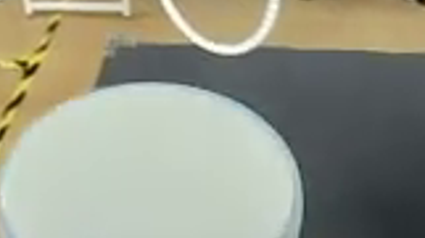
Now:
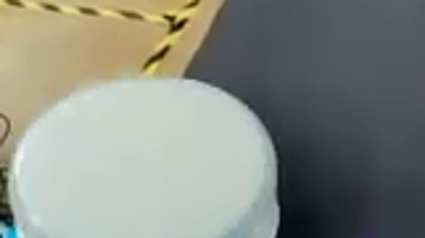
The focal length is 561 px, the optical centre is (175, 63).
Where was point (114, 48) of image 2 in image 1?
out of view
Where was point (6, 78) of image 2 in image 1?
out of view
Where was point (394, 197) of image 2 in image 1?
out of view
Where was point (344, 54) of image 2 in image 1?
hidden
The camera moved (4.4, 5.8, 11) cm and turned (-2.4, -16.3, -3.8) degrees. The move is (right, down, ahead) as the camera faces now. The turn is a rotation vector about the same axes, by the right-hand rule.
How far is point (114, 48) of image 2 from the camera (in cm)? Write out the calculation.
Same point in image 1: out of view, so can't triangulate
Depth ≈ 185.6 cm
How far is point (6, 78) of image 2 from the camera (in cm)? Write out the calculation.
Same point in image 1: out of view, so can't triangulate
Depth ≈ 178.4 cm
